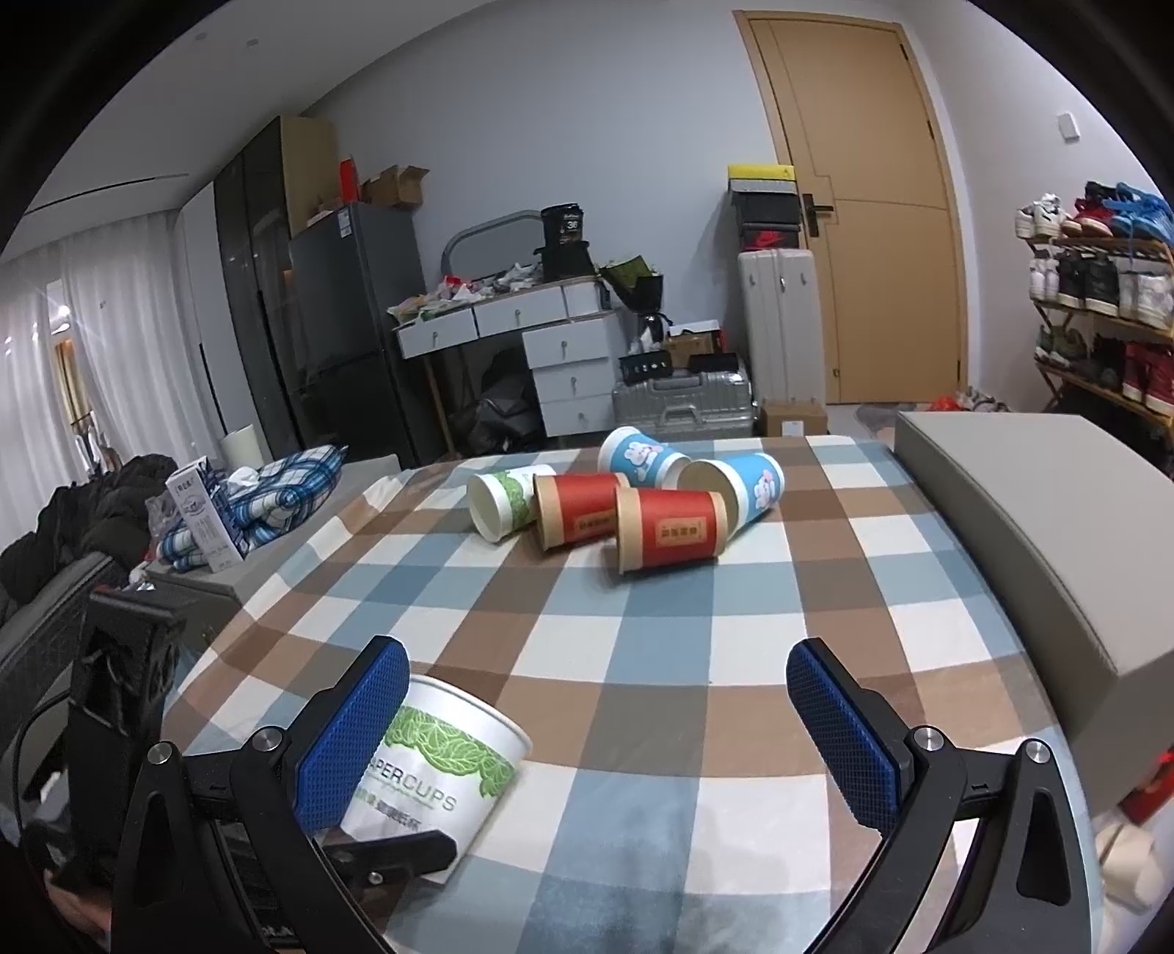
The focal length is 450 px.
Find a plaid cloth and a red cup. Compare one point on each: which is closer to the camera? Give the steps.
Plaid cloth: pixel (674, 813), depth ≈ 17.5 cm
Red cup: pixel (662, 528), depth ≈ 32.2 cm
Depths: 17.5 < 32.2
Closer to the camera: plaid cloth
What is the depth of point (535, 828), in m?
0.177
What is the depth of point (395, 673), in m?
0.098
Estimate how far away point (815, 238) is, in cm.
157.4
